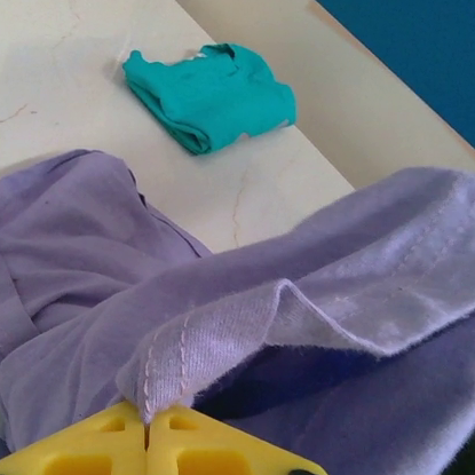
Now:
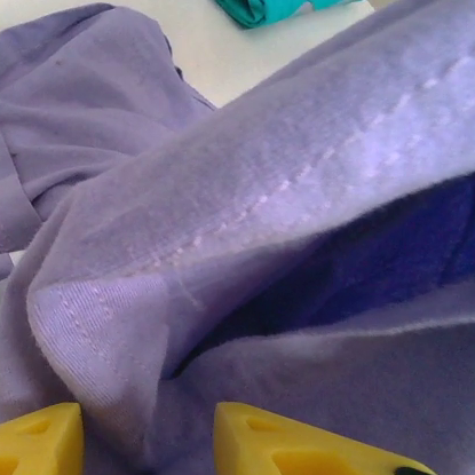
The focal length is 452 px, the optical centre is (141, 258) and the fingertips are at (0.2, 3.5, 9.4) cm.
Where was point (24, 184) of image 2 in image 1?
[25, 304]
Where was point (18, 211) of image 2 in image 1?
[22, 326]
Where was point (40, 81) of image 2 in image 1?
[33, 218]
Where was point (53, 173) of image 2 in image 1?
[47, 294]
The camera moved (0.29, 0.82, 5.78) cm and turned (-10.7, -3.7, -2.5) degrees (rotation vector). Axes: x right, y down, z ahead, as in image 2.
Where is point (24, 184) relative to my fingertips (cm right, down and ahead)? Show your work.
Same point in image 1: (25, 304)
Lens distortion: small
Corrected for the turn = (25, 304) rotated by (10.7, 3.7, 2.5) degrees = (56, 215)
Disparity in x = 56 − 24 = 32 px
Pixels from centre = 56 − 141 = -85 px
Depth = (focal length × move right − pixels from centre × move ahead) / disparity = (452 × 0.29 − (-85) × 5.78) / 32 = (131.08 − (-491.3)) / 32 = 622.38 / 32 = 19.4 cm
Right of the camera = (x − centre x) × depth / focal length = (24 − 141) × 19.4 / 452 = -5.0 cm
Down from the camera = (y − centre y) × depth / focal length = (184 − 258) × 19.4 / 452 = -3.2 cm
From the fingertips = (right, down, depth) − fingertips = (-5.0, -3.2, 19.4) − (0.2, 3.5, 9.4) = (-5.2, -6.7, 10.0) cm
Between the fingers? no
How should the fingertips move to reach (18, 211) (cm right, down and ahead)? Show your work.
Same point in image 1: (22, 326)
Lens distortion: small
Corrected for the turn = (22, 326) rotated by (10.7, 3.7, 2.5) degrees = (53, 236)
Disparity in x = 53 − 18 = 35 px
Pixels from centre = 53 − 141 = -88 px
Depth = (focal length × move right − pixels from centre × move ahead) / disparity = (452 × 0.29 − (-88) × 5.78) / 35 = (131.08 − (-508.64)) / 35 = 639.72 / 35 = 18.3 cm
Right of the camera = (x − centre x) × depth / focal length = (18 − 141) × 18.3 / 452 = -5.0 cm
Down from the camera = (y − centre y) × depth / focal length = (211 − 258) × 18.3 / 452 = -1.9 cm
From the fingertips = (right, down, depth) − fingertips = (-5.0, -1.9, 18.3) − (0.2, 3.5, 9.4) = (-5.2, -5.4, 8.9) cm
Between the fingers? no
